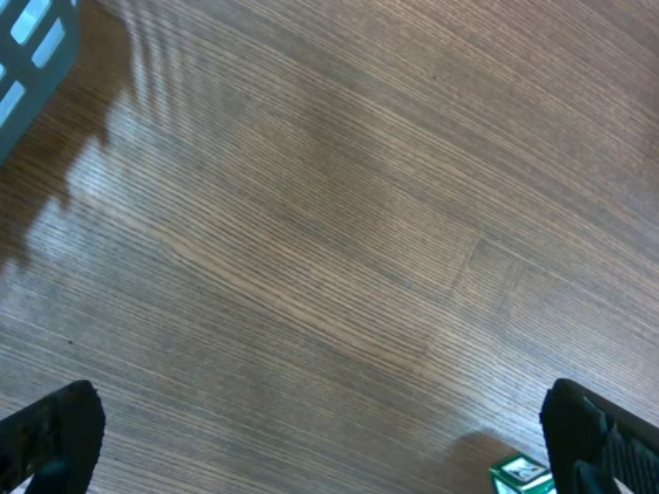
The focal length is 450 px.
The distance between the lens and point (198, 203) is 243 millimeters.
Point (435, 338) and point (592, 442) are 193 millimeters apart.
By my estimate, point (592, 442) is 79 millimeters from the camera.
Between point (608, 461) and point (217, 146), the one lying at greater depth is point (217, 146).
